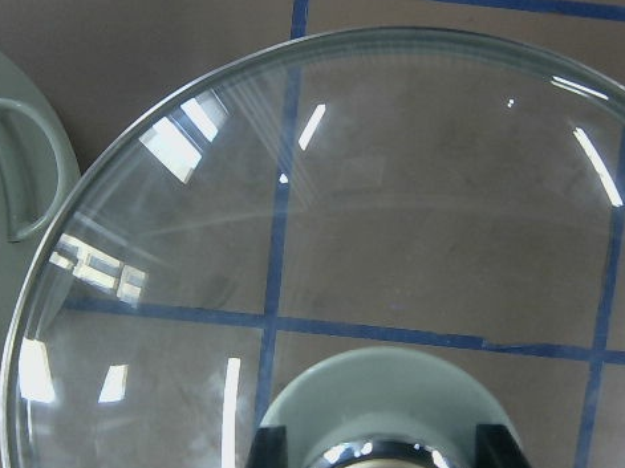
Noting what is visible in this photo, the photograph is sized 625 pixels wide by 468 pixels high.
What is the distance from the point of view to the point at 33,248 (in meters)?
0.330

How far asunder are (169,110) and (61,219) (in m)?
0.050

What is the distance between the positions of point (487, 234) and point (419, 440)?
255mm

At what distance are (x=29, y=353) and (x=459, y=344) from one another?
304mm

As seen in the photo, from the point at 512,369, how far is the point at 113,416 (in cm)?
30.3

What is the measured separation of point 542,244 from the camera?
416 mm

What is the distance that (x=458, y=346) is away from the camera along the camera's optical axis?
0.433 m

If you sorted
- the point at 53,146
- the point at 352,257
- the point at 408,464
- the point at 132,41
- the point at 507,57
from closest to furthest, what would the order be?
the point at 408,464
the point at 507,57
the point at 53,146
the point at 352,257
the point at 132,41

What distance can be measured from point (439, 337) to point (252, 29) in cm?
24.9

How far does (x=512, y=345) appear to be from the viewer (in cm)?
43.3

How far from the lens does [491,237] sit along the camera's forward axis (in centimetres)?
37.8

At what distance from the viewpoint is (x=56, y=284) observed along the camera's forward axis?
208mm

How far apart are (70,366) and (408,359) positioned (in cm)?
12.2

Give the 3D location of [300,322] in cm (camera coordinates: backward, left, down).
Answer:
(-39.2, 0.7, 5.7)

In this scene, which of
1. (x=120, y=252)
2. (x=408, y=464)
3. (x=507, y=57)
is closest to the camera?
(x=408, y=464)

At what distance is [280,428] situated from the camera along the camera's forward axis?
153 millimetres

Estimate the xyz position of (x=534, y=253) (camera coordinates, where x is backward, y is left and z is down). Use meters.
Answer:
(-0.417, -0.153, 0.014)

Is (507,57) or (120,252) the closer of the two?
(507,57)

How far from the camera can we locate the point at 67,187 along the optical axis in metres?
0.315

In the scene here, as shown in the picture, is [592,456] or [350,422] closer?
[350,422]

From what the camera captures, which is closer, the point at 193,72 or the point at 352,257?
the point at 352,257

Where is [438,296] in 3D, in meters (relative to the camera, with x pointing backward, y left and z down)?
(-0.407, -0.084, 0.042)

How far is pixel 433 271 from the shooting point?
0.390m
